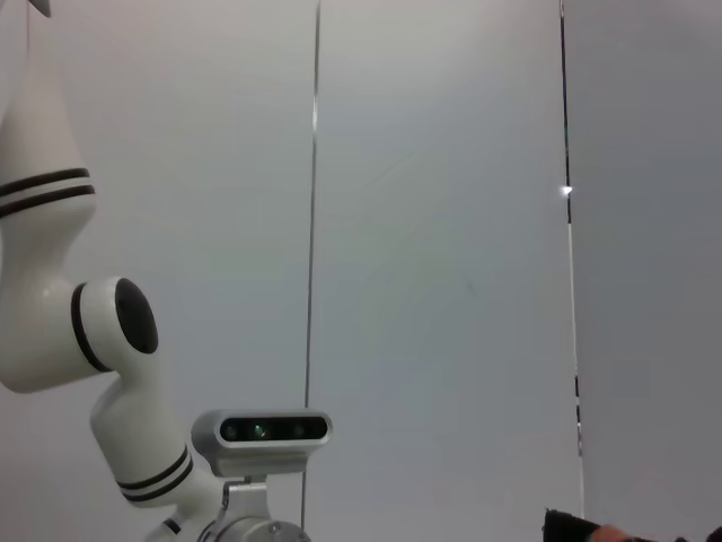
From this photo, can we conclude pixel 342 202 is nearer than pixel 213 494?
No

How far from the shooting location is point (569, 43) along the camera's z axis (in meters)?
1.055

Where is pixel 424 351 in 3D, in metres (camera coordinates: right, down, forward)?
(0.076, 0.108, 0.927)

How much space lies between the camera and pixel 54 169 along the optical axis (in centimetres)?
45.5

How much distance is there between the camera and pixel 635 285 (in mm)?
910

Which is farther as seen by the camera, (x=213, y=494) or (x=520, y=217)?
(x=520, y=217)

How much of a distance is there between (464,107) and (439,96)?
41 mm

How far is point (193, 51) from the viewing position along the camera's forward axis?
0.896 metres

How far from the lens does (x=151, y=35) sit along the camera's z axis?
88.3 centimetres

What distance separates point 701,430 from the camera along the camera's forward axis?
812mm

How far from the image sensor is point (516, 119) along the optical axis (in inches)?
40.28

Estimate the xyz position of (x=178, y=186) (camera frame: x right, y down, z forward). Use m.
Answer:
(-0.238, -0.107, 0.860)

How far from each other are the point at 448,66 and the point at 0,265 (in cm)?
72.3

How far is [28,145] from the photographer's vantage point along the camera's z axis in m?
0.452

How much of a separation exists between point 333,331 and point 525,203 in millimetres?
348

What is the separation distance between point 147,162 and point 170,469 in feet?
1.640

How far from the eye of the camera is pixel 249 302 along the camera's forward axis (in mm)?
865

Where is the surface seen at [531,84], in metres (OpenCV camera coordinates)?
(0.247, -0.285, 1.039)

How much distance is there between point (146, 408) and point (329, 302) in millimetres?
459

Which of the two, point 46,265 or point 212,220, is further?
point 212,220

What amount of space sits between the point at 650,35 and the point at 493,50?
221 millimetres
